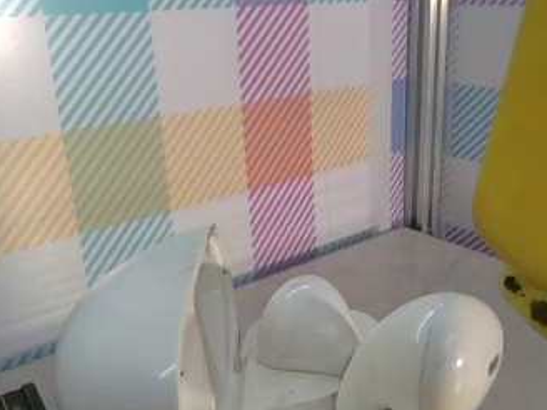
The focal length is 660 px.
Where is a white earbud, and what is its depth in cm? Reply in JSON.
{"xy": [426, 365], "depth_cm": 6.5}
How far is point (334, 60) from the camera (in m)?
0.700
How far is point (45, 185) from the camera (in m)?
0.519
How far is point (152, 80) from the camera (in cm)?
56.1
